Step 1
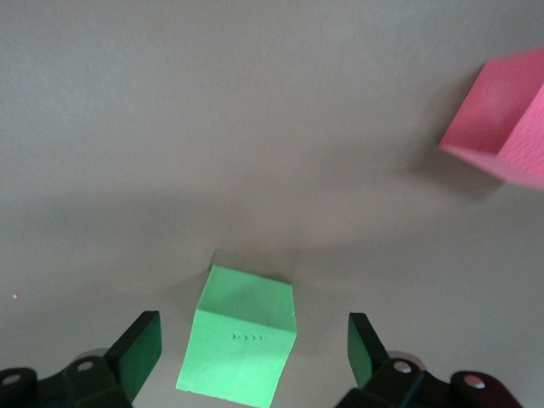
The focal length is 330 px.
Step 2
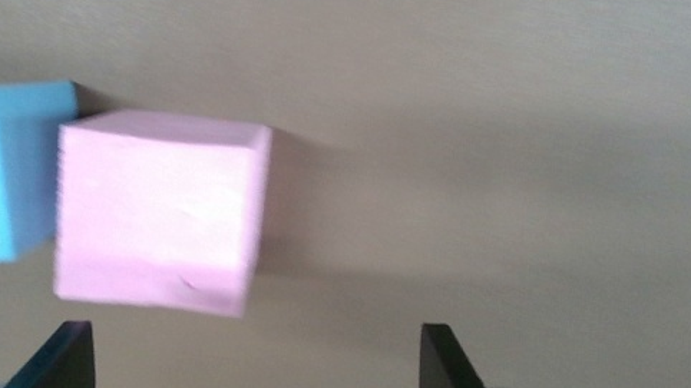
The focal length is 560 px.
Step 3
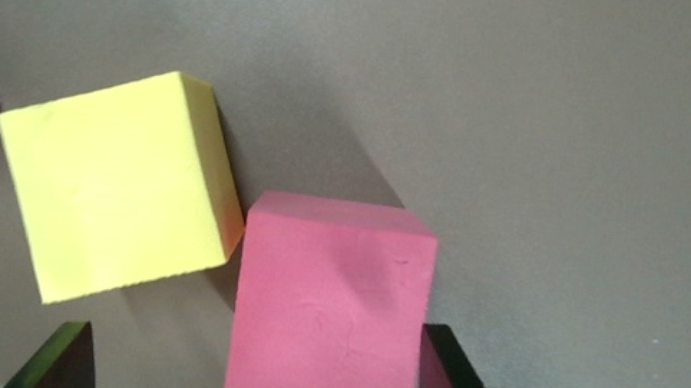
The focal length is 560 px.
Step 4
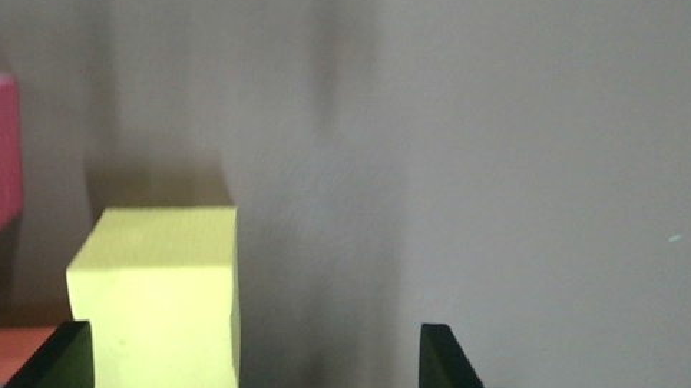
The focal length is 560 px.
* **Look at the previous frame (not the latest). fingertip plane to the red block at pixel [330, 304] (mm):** 9
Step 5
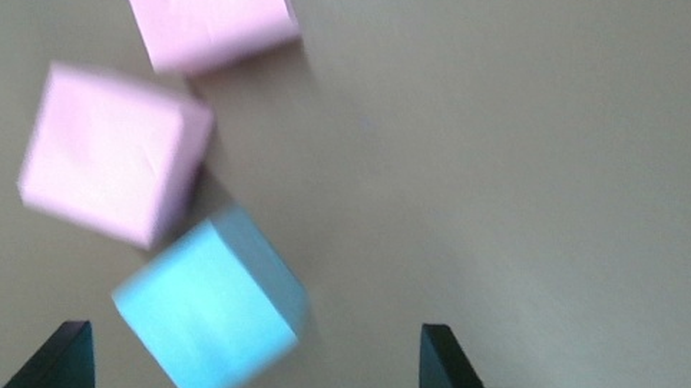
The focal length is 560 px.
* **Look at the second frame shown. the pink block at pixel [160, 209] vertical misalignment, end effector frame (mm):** 39 up
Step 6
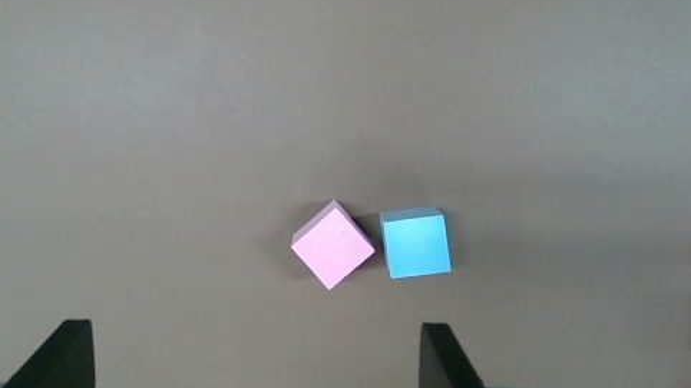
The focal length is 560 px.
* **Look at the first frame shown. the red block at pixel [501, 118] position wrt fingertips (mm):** 132 right; 109 up; 20 forward
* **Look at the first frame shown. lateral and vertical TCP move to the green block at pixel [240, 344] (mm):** 10 left; 22 down
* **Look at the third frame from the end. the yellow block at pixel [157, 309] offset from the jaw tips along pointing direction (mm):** 18
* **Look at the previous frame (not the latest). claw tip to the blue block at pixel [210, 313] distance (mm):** 85
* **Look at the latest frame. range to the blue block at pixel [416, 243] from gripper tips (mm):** 424
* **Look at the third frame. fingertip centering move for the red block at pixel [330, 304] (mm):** 22 right; 12 up
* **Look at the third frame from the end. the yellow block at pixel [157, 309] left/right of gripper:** left
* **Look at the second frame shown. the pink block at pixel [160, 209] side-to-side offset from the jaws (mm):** 32 left
